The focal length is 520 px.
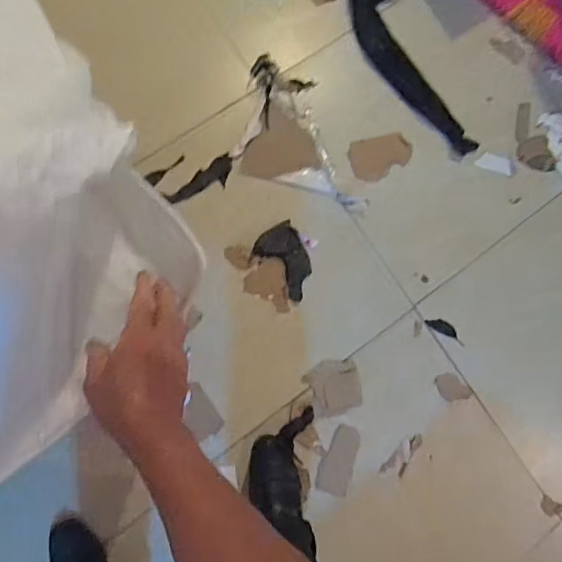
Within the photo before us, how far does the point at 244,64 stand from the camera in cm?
118.8

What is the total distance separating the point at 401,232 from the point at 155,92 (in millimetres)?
656

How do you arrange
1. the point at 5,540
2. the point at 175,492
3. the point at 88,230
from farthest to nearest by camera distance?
the point at 5,540, the point at 88,230, the point at 175,492

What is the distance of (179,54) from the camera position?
1.213 meters

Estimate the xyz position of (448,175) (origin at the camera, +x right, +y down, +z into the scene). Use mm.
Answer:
(396, -248, 1237)

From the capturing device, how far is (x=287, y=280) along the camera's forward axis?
114.4cm

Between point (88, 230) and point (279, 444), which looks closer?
point (88, 230)

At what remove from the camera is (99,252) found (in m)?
0.559

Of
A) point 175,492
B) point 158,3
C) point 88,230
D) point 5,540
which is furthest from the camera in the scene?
point 158,3

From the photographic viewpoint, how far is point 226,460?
108.1 centimetres

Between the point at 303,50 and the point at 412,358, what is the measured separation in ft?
2.463

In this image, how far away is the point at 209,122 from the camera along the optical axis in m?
1.203

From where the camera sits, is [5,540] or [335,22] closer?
[5,540]

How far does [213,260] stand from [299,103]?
16.60 inches

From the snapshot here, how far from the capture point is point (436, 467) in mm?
1175

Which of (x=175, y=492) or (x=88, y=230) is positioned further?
(x=88, y=230)

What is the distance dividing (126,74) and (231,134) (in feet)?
0.976

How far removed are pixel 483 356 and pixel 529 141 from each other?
0.522m

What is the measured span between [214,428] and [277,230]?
1.450ft

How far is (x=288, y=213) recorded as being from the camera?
3.783 feet

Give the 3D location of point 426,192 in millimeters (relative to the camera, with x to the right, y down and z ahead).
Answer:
(340, -205, 1222)

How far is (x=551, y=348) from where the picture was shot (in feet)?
4.068

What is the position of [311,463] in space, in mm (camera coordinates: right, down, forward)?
(65, 391, 1121)
